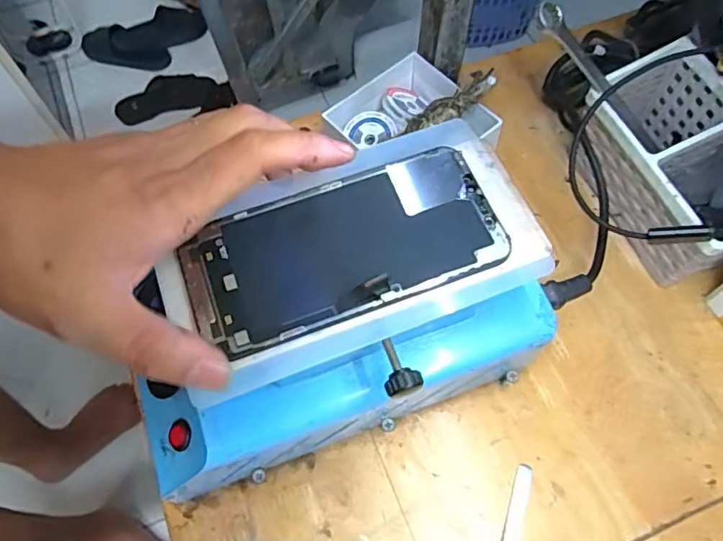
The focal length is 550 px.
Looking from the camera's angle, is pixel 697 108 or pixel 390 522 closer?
pixel 390 522

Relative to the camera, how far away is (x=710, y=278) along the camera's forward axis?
1.328 feet

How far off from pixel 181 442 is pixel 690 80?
41.9cm

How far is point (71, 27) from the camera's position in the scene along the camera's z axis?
146.4 centimetres

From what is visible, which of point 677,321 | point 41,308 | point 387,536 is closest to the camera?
point 41,308

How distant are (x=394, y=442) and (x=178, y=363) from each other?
0.194 meters

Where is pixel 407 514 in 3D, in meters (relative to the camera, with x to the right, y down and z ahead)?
(0.029, 0.154, 0.351)

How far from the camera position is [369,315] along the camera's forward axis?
265 mm

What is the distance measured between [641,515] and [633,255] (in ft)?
0.603

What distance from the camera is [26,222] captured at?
0.710 feet

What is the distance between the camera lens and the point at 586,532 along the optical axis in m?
0.342

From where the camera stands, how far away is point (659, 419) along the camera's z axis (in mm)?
369

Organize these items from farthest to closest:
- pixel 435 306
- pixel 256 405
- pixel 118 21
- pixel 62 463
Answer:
pixel 118 21 > pixel 62 463 > pixel 256 405 > pixel 435 306

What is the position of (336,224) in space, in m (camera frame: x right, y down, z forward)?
(-0.013, -0.024, 0.286)

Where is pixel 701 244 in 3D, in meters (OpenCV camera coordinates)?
(0.211, -0.016, 0.343)

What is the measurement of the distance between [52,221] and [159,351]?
67mm

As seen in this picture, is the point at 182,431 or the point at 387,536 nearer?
the point at 182,431

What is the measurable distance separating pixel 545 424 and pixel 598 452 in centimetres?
3.6

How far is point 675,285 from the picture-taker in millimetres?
409

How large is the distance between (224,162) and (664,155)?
295 mm

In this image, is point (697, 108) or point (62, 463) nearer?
point (697, 108)

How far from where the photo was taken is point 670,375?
38.1cm

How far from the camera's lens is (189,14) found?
1.472m
